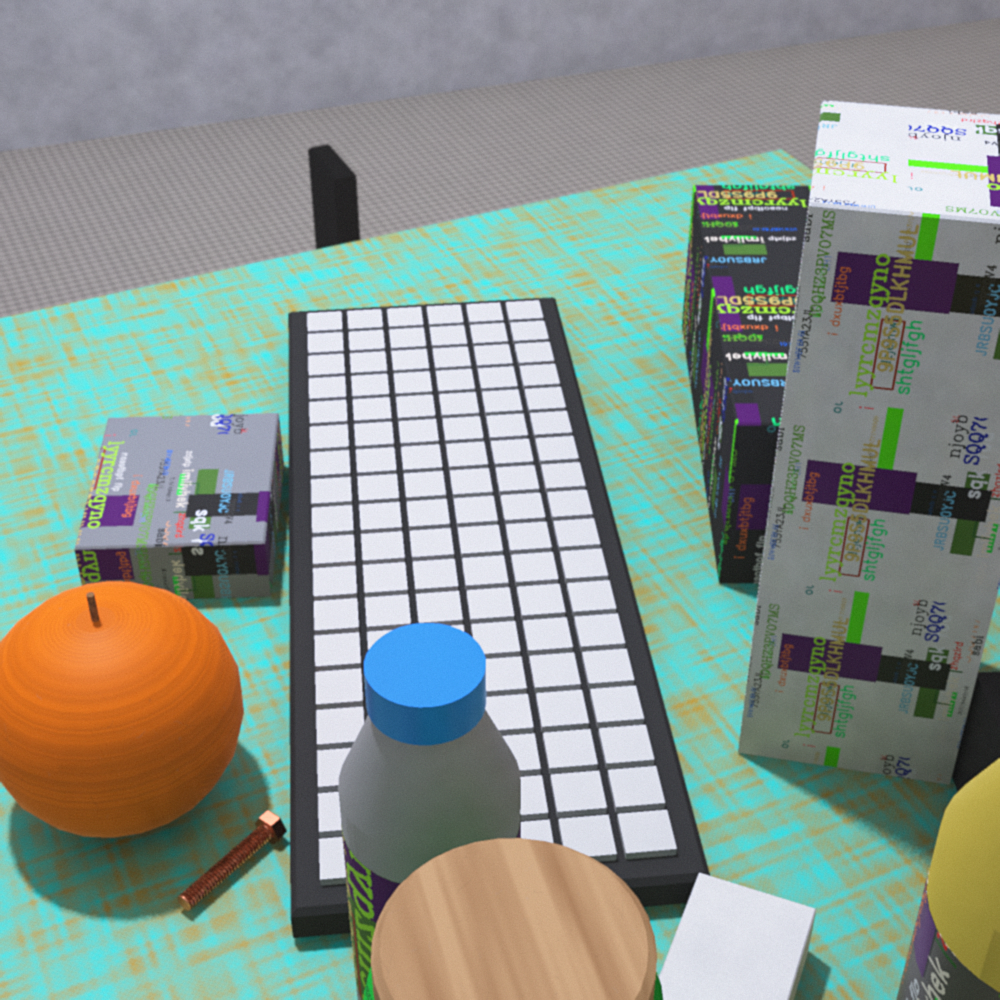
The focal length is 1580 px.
Question: The box at pixel (885, 452) is how far from the camera in millimeters? A rough figure will do. Reply in plain English.
Answer: It's 462mm away.

Question: Work out how far the keyboard at pixel (487, 546) is from the camera's viewpoint. (Unit: millimeters) A rough figure will do. Reply in plain English.
Answer: Depth: 612mm.

Question: How far does the bolt at pixel (234, 858) lie from the point of view of this shot in millimeters? A rough figure will do. Reply in plain English.
Answer: Depth: 503mm.

